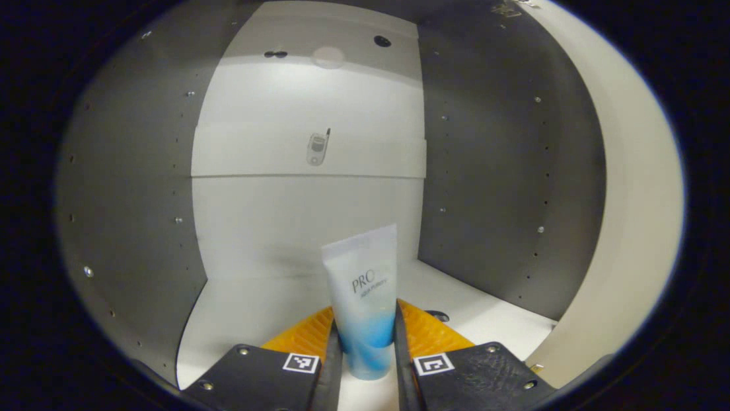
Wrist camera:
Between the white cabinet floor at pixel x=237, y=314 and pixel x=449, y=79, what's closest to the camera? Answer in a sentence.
Looking at the white cabinet floor at pixel x=237, y=314 and pixel x=449, y=79, the camera sits closer to the white cabinet floor at pixel x=237, y=314.

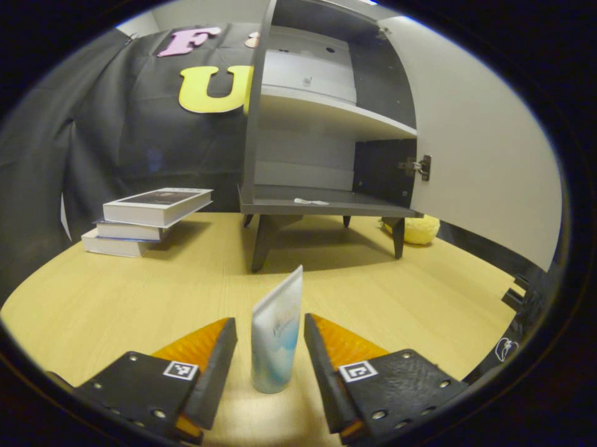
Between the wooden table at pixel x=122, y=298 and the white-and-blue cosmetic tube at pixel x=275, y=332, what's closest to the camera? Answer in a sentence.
Looking at the wooden table at pixel x=122, y=298 and the white-and-blue cosmetic tube at pixel x=275, y=332, the camera sits closer to the white-and-blue cosmetic tube.

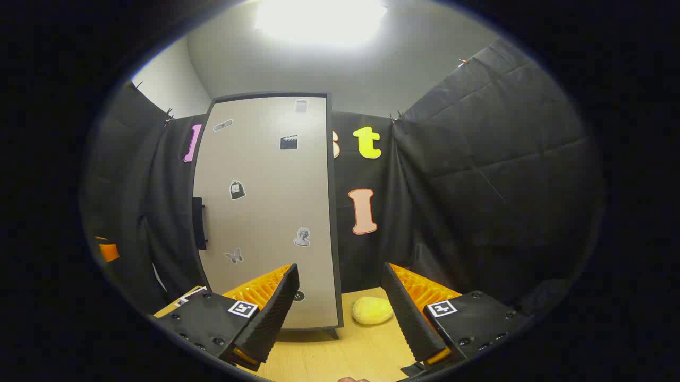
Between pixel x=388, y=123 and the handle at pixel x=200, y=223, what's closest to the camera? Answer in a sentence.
Looking at pixel x=388, y=123 and the handle at pixel x=200, y=223, the camera sits closer to the handle at pixel x=200, y=223.

